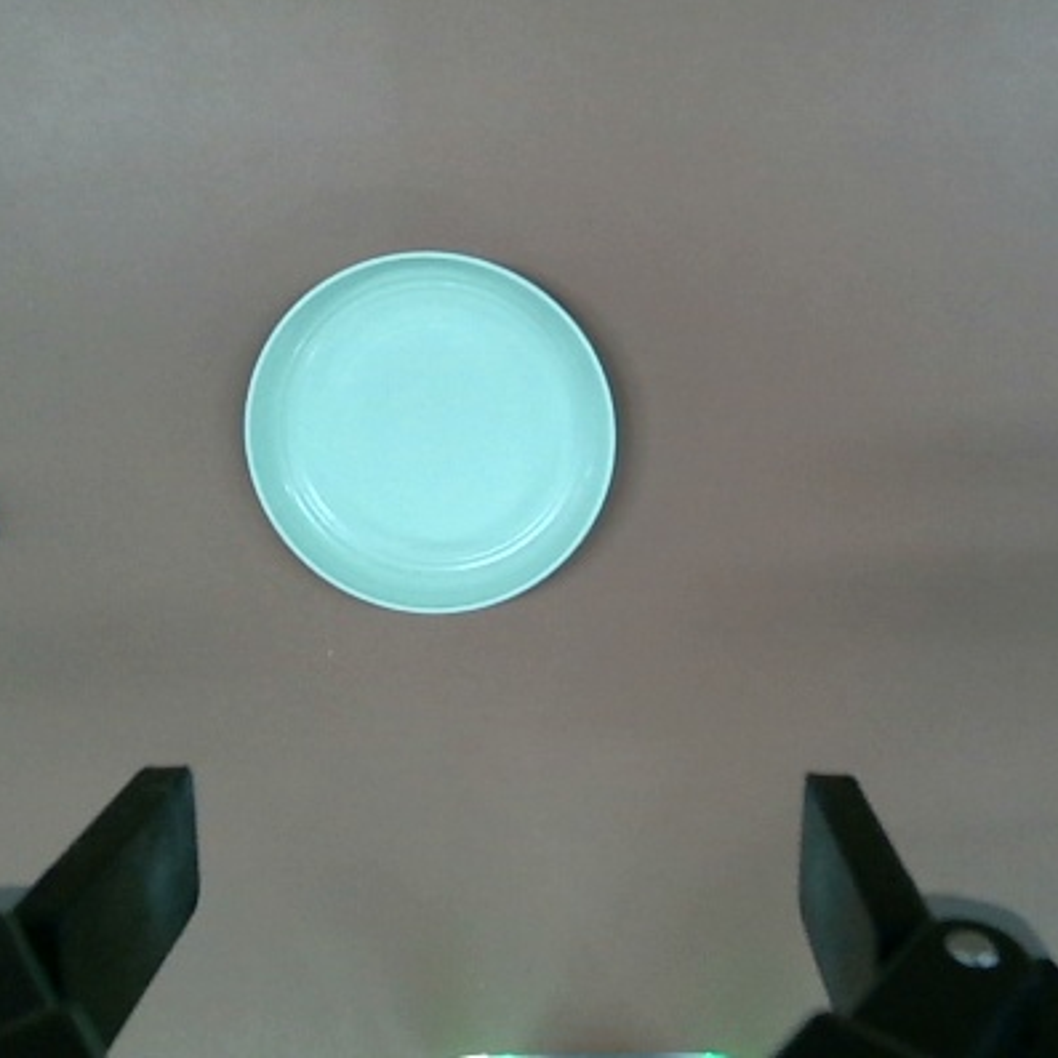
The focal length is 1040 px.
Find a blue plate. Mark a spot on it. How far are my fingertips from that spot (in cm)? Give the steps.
Where the fingertips would meet: at (509, 798), depth ≈ 16.4 cm
Blue plate: at (430, 425), depth ≈ 57.4 cm
Ahead = object depth - fingertip depth = 57.4 - 16.4 = 41.0 cm
Right of the fingertips ≈ -7.1 cm
Down from the fingertips ≈ -5.8 cm
Total distance = √(ahead² + right² + down²) = √(41.0² + (-7.1)² + (-5.8)²) = 42.0 cm
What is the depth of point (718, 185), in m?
0.550
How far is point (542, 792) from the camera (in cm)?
62.4
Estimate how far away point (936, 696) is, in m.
0.607
